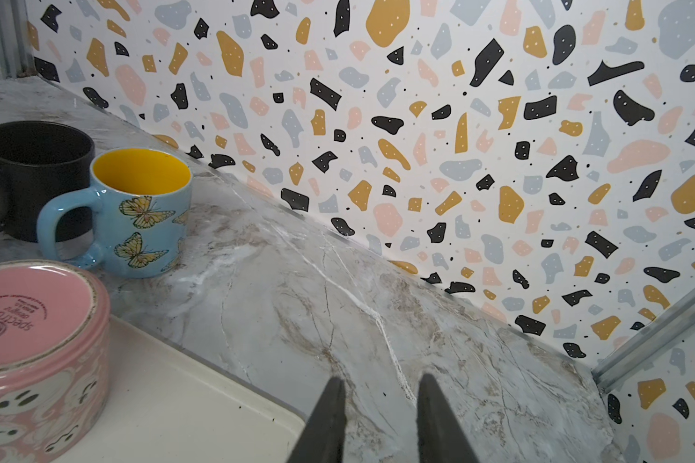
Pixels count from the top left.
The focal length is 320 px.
Is there more horizontal room between the blue butterfly mug at pixel (131, 211) and the left edge of the photo than between it and the right edge? no
Someone ordered these by distance from the lens, farthest first: the blue butterfly mug at pixel (131, 211), then the pink mug at pixel (22, 312). Is that wrong or correct? correct
To tow the pink mug at pixel (22, 312) toward the nearer side edge of the picture, do you pull it left? yes
To slide the pink mug at pixel (22, 312) to the nearest side edge of the photo, which way should it move, right or left? left
If the gripper sweeps from the far right of the camera view to the far left, does it pass the blue butterfly mug at pixel (131, 211) after or before passing its current position? after
